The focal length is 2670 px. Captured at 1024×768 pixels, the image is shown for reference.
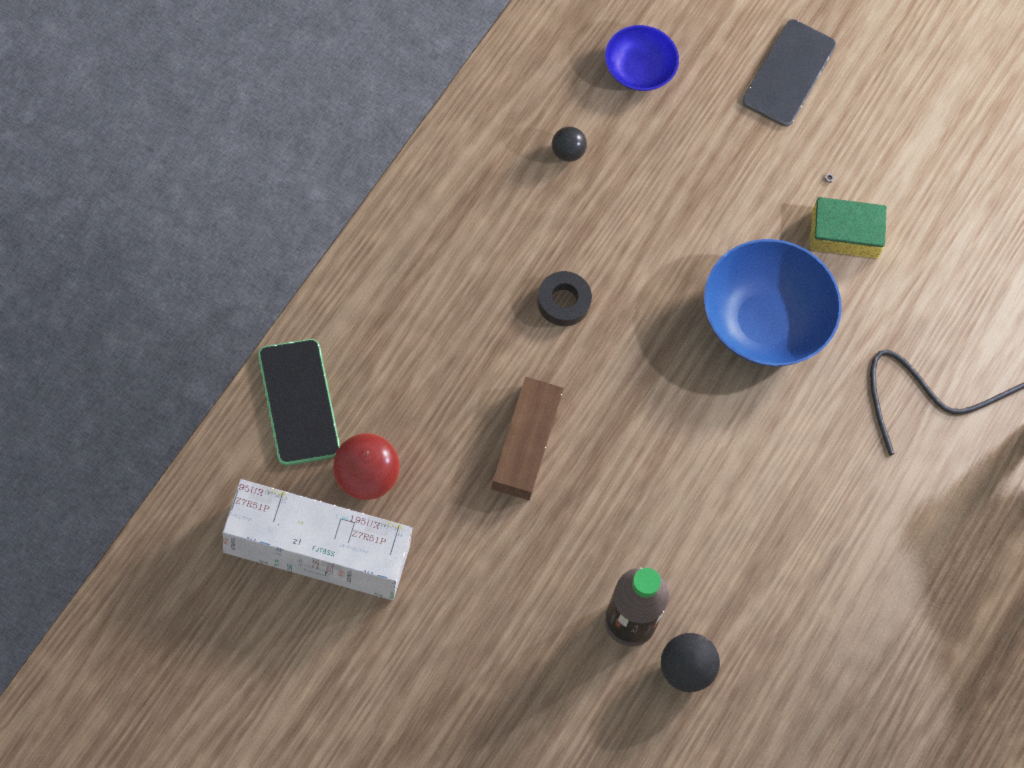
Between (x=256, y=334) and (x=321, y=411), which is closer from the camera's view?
(x=321, y=411)

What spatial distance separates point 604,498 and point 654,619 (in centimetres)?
20.1

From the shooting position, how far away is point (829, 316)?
3180mm

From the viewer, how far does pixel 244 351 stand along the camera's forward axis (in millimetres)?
4077

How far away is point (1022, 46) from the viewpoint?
11.131ft

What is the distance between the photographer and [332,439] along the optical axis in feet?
10.15

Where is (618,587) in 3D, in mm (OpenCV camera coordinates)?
(118, 225, 2950)

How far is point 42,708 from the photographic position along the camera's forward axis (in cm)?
294.8

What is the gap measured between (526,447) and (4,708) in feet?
2.16

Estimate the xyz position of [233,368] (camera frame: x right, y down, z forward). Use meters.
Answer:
(-0.424, -0.024, 4.064)

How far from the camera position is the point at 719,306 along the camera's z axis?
3193 millimetres

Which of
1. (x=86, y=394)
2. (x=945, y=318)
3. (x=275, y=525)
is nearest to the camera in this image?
(x=275, y=525)

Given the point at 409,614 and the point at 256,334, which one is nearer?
the point at 409,614

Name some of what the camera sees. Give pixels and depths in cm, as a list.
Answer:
- sponge [848,227]: 322.7 cm
- phone [789,72]: 333.8 cm

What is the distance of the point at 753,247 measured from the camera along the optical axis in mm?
3195

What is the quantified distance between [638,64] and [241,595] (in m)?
0.85

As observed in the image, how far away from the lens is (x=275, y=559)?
301.0 centimetres

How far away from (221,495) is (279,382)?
15.3 cm
